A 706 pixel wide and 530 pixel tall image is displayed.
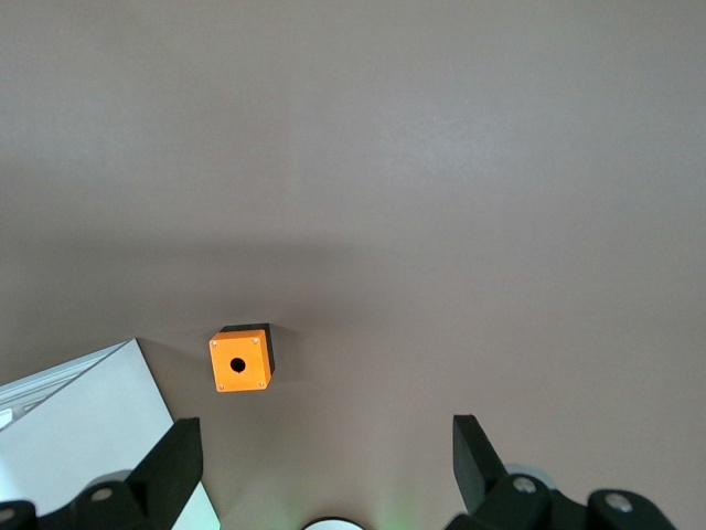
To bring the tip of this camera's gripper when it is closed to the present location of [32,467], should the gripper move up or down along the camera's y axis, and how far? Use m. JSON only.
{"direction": "down", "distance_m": 0.135}

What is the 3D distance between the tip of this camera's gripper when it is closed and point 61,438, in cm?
43.8

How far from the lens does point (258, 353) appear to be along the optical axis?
0.59 metres

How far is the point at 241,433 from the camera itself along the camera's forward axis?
26.70 inches

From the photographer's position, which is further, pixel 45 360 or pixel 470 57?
pixel 45 360

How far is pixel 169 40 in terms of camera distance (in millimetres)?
566

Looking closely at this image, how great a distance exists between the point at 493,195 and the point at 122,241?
537 millimetres

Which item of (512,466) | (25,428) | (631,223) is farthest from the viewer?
(512,466)

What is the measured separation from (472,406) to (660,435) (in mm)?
296

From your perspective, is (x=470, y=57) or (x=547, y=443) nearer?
(x=470, y=57)

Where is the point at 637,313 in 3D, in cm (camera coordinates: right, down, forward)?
(41.2, 6.8, 62.0)

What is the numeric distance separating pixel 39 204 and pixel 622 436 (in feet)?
3.10

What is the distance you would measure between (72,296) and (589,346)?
78.0 centimetres

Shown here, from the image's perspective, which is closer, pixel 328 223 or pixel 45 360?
pixel 328 223

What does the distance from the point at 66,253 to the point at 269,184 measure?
32.2 cm

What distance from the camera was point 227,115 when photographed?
58.3 centimetres

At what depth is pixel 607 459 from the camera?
26.31 inches

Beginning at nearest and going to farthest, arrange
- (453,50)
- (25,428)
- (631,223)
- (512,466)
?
1. (25,428)
2. (453,50)
3. (631,223)
4. (512,466)

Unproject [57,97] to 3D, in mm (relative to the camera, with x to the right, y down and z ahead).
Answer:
(-411, -233, 583)

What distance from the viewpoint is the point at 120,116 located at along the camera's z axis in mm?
587

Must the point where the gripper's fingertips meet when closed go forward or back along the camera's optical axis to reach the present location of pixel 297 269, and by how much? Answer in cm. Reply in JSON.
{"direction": "forward", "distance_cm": 45.9}

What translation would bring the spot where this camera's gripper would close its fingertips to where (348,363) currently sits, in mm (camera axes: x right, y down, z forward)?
(-1, 88, 485)

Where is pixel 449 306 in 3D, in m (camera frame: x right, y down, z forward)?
(0.137, 0.058, 0.626)

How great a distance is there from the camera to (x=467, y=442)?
5.05 inches

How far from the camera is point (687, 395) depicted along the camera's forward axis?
0.64 m

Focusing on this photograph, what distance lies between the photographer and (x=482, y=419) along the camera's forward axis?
66.1 cm

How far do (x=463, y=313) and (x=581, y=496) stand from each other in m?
0.37
